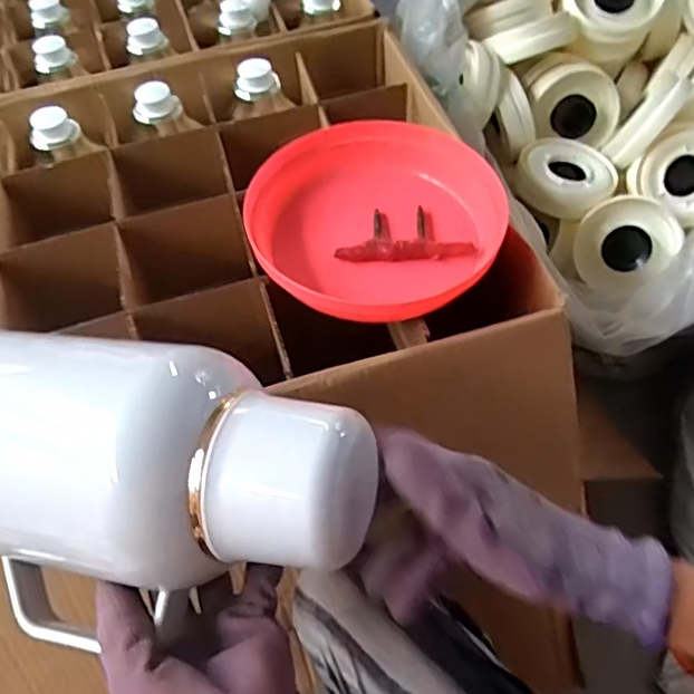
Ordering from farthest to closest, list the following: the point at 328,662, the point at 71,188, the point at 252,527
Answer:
the point at 71,188 > the point at 328,662 > the point at 252,527

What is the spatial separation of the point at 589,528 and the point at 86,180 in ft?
2.097

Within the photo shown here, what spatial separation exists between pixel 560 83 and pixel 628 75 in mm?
186

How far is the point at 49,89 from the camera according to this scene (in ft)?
2.559

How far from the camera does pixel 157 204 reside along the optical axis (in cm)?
73.7

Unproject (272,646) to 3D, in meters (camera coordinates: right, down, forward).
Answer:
(-0.037, 0.148, 0.311)

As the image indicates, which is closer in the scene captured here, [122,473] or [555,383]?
[122,473]

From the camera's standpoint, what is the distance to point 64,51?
2.669 ft

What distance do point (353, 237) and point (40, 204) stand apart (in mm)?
370

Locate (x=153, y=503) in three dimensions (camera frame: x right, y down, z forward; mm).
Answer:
(-95, 77, 309)

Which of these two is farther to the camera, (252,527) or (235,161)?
(235,161)

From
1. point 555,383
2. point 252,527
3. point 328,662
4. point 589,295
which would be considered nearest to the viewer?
point 252,527

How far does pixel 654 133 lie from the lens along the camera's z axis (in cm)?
83.9

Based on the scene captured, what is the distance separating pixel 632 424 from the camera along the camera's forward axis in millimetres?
1065

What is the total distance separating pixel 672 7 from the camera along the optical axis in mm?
927

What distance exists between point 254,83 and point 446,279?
36.6 cm

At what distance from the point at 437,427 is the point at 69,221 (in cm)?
47.8

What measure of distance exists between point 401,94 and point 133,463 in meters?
0.625

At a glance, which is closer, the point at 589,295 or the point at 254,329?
the point at 254,329

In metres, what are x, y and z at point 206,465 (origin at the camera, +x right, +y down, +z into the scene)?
(-0.065, 0.055, 0.293)

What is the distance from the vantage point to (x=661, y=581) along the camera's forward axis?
0.293 m

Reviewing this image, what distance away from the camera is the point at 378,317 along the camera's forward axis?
0.539 metres

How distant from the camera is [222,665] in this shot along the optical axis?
0.307m
